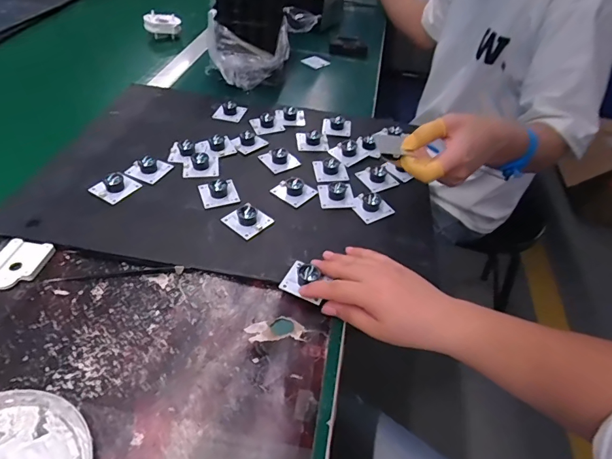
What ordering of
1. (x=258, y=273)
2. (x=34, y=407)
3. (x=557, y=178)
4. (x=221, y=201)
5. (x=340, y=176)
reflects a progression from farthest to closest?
(x=557, y=178)
(x=340, y=176)
(x=221, y=201)
(x=258, y=273)
(x=34, y=407)

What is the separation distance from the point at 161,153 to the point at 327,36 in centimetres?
55.1

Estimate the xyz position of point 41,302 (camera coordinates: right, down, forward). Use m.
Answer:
(-0.245, 0.068, 0.379)

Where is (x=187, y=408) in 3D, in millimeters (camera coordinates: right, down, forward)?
(-93, 142, 323)

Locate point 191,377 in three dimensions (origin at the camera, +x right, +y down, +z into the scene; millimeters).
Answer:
(-95, 123, 341)

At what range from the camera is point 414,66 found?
110.1 centimetres

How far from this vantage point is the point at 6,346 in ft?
1.139

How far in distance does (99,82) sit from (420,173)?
69.7cm

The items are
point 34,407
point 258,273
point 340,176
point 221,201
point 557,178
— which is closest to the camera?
point 34,407

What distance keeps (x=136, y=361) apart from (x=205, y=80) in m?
0.512

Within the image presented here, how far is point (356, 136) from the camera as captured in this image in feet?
2.005

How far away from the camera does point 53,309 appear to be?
1.231ft

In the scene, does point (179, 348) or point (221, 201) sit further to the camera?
point (221, 201)

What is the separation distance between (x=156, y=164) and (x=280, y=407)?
341 mm

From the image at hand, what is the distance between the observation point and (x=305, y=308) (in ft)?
1.300

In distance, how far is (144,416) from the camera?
316mm

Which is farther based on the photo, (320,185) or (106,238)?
(320,185)

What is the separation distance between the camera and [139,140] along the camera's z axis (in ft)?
1.842

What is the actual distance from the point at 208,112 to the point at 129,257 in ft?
1.010

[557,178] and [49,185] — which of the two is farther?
[557,178]

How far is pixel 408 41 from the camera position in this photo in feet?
3.531

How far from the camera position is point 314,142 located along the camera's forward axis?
1.926 ft

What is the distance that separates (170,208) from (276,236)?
0.127 metres
